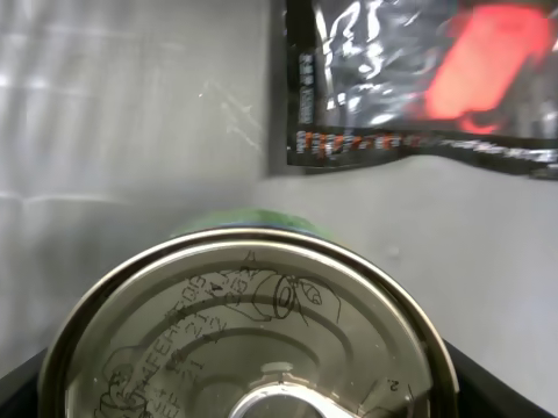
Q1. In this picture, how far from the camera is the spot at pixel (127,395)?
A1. 6.7 centimetres.

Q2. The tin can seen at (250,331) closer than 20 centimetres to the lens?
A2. Yes.

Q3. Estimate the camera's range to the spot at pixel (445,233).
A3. 15.8 centimetres.

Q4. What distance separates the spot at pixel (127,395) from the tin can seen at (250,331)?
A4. 2.6 centimetres.

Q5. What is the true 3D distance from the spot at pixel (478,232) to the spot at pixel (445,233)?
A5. 1.5 centimetres.

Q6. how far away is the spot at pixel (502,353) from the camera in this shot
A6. 17.1 centimetres.

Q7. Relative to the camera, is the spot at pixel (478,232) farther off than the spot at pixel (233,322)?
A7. Yes.

